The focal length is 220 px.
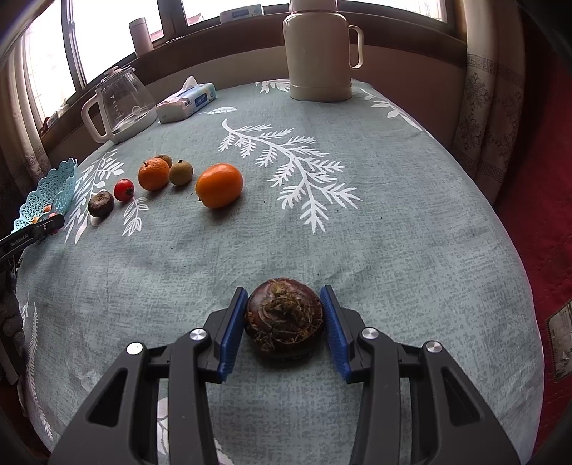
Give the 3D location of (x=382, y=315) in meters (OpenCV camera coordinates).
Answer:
(0.055, 0.044, 0.109)

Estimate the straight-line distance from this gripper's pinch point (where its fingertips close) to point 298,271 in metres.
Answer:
0.019

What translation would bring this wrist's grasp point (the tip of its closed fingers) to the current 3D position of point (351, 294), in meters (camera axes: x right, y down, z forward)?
(0.038, -0.002, -0.007)

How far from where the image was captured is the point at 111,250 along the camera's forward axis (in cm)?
17.2

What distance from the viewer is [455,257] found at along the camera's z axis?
0.119m

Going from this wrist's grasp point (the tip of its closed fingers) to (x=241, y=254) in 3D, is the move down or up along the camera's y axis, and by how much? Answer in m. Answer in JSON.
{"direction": "up", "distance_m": 0.024}

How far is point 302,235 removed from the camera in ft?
0.510

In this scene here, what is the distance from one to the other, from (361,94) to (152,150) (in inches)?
15.96

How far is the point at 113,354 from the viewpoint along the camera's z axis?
10.3cm

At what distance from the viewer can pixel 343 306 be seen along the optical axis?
0.118 m

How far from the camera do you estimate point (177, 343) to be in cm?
6.8

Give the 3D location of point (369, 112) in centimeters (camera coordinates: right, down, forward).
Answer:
(13.2, -19.1, 28.3)

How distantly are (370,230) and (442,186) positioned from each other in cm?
10.1

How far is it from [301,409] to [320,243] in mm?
105

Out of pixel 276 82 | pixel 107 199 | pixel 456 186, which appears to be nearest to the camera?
pixel 456 186

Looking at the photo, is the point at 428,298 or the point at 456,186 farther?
the point at 456,186

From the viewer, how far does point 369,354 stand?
0.222 ft

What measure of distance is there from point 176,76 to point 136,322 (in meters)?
0.733

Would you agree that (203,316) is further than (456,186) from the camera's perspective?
No

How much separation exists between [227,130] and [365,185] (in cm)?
22.0

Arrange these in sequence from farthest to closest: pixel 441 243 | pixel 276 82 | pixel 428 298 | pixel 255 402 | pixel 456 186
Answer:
pixel 276 82
pixel 456 186
pixel 441 243
pixel 428 298
pixel 255 402

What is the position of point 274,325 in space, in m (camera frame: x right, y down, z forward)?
(-0.004, 0.041, 0.096)

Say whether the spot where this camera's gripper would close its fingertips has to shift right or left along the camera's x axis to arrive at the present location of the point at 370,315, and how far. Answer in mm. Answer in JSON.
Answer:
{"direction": "right", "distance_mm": 47}

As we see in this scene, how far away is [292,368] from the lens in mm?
98

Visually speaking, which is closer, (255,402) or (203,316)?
(255,402)

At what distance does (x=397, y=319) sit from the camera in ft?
0.343

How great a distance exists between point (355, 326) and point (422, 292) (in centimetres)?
6.0
